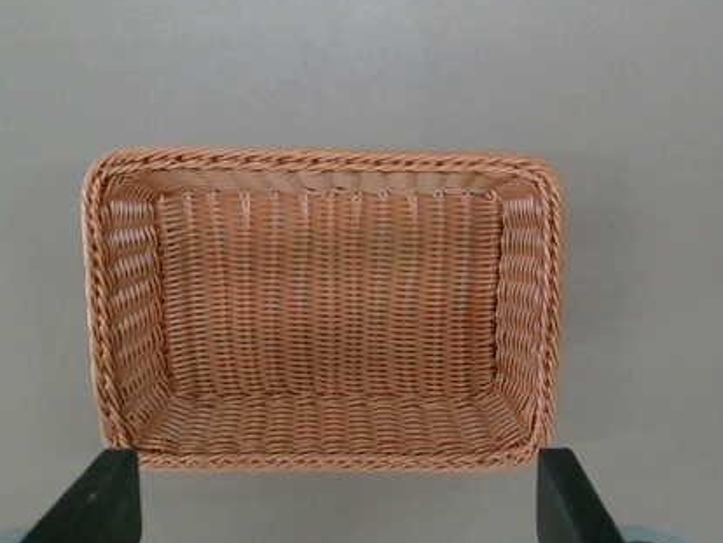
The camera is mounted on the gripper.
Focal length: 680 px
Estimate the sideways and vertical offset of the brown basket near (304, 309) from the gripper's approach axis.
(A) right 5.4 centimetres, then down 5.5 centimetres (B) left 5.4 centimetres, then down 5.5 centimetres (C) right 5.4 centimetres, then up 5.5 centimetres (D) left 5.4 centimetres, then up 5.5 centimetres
B

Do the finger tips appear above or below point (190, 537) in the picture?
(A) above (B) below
A

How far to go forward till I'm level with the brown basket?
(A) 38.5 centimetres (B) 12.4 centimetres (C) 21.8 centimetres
A

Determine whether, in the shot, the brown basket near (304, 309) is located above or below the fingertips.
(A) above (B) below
A

